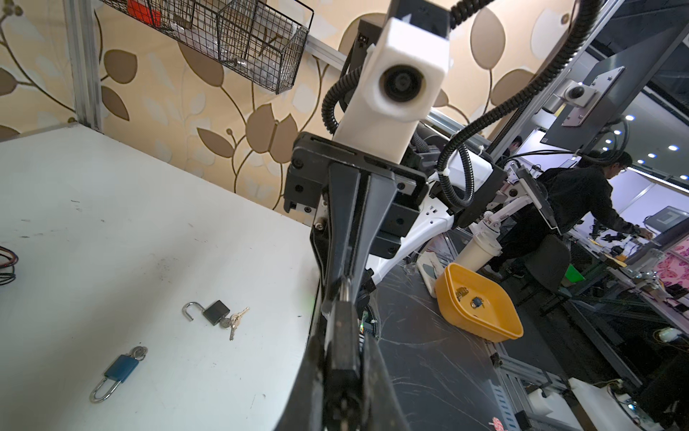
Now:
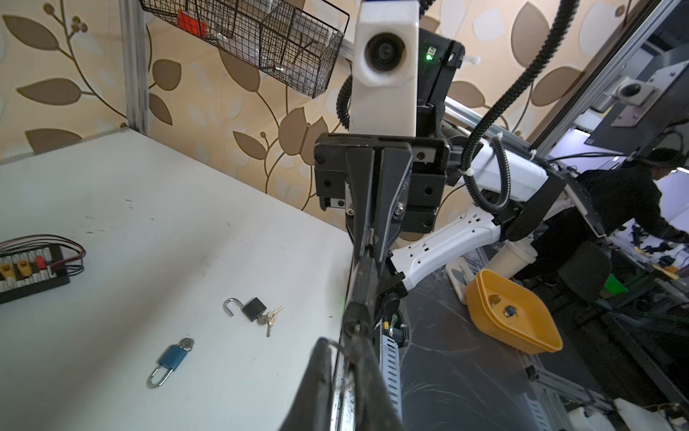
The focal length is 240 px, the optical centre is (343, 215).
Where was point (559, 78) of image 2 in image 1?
[514, 79]
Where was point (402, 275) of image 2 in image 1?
[370, 272]
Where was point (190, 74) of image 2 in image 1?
[147, 67]
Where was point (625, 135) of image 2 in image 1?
[572, 134]
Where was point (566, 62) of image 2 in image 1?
[520, 65]
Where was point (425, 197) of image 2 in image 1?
moved
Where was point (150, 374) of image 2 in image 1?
[95, 388]
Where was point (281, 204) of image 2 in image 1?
[250, 203]
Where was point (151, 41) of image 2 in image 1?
[101, 30]
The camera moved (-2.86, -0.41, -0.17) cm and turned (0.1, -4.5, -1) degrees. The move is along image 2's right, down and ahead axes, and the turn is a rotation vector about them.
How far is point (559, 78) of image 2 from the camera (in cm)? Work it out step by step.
Same point in image 1: (514, 79)
Lens distortion: small, but non-square pixels can throw off triangulation
Estimated depth ≈ 53.9 cm
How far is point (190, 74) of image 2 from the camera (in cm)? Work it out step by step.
Same point in image 1: (147, 67)
Lens distortion: small, but non-square pixels can throw off triangulation
Estimated depth ≈ 65.4 cm
